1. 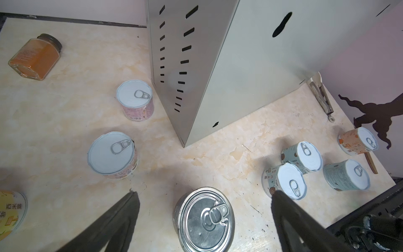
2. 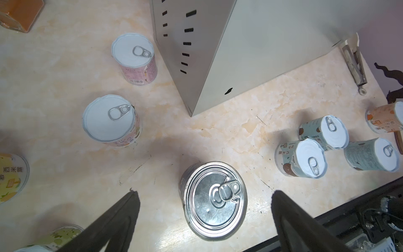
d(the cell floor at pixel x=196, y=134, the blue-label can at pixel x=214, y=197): 145 millimeters
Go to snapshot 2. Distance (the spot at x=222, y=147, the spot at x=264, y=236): 183 millimeters
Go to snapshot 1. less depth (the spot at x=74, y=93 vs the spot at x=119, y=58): The spot at x=74, y=93
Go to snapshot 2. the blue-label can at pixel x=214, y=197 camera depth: 183 millimeters
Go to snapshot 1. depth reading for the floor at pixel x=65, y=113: 321 millimeters
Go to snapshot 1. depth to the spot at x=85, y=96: 349 millimeters
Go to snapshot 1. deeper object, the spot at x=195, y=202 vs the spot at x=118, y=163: The spot at x=118, y=163
